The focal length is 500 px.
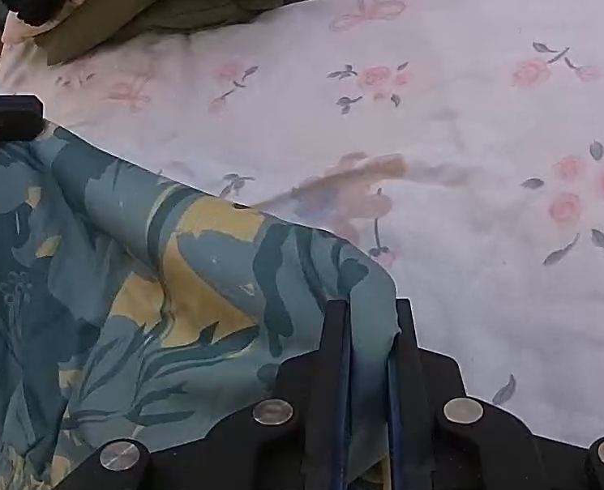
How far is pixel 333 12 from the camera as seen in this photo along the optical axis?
273 millimetres

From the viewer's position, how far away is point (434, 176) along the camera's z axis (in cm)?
20.1

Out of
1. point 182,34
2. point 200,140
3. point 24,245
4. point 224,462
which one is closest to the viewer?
point 224,462

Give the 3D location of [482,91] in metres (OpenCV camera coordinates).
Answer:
(0.082, -0.069, 0.208)

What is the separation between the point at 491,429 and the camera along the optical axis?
7.0cm

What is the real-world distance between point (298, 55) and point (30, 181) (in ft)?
0.53

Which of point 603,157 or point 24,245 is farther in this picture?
point 24,245

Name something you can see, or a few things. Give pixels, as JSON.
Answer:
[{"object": "pants", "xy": [132, 283]}]

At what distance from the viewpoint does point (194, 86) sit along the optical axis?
0.29 metres

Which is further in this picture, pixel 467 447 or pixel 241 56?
pixel 241 56

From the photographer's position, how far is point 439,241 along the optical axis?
0.618ft

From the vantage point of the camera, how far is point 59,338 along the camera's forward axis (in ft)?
0.67

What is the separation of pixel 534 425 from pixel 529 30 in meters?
0.18

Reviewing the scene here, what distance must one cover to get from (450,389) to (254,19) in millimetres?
281

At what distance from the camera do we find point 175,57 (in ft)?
1.03

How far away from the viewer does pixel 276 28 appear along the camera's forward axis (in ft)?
0.94

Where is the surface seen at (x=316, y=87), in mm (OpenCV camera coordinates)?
(7, -81, 250)

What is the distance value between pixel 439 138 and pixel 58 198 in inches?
7.00
